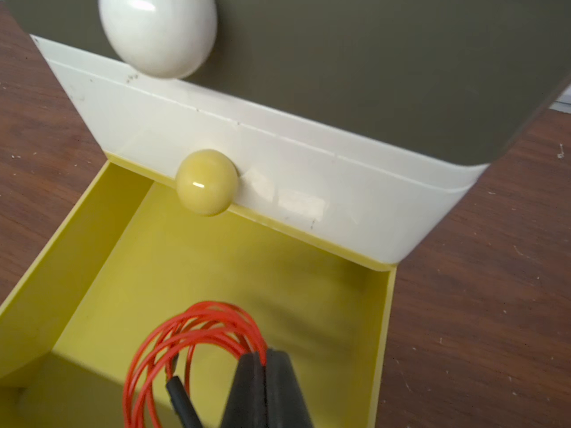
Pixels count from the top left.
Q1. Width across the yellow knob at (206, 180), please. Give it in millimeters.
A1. Around 27 mm, I'd say.

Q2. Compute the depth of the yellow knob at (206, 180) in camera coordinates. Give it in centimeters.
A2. It's about 12.9 cm away.

